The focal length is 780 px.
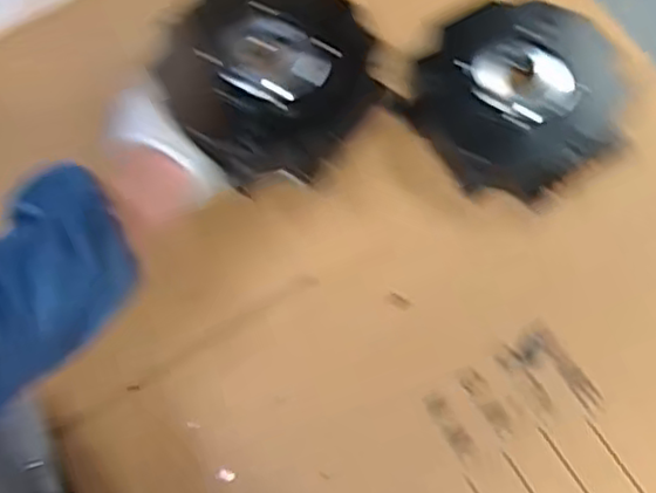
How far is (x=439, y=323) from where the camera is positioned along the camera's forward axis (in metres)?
0.601

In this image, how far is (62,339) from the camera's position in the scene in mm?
482

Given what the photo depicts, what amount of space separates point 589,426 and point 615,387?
0.163 ft

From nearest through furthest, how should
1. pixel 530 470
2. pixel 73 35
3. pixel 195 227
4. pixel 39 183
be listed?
pixel 39 183 < pixel 530 470 < pixel 195 227 < pixel 73 35

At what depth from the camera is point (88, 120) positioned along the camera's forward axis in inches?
30.31

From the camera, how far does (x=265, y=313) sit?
2.010 feet

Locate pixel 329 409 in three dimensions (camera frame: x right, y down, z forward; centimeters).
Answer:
(0.3, 11.9, 58.9)

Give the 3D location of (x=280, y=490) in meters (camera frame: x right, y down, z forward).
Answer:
(-0.032, 0.171, 0.572)

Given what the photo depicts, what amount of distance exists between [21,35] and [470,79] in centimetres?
40.9

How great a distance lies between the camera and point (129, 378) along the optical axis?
60.2 cm

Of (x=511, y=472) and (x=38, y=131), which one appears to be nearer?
(x=511, y=472)

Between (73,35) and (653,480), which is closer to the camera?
(653,480)

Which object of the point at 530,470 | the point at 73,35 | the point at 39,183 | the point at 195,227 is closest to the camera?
the point at 39,183

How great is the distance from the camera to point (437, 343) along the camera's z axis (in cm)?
59.6

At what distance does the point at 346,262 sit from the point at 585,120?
0.224m

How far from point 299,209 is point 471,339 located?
0.167 metres

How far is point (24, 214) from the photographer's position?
50.3 cm

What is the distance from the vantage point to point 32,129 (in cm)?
76.9

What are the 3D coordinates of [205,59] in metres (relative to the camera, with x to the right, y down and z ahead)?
(-0.092, -0.143, 0.589)

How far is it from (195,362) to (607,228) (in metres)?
0.345

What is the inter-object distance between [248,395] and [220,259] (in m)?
0.106

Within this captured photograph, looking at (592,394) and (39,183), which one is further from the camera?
(592,394)

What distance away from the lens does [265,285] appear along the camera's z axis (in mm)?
617
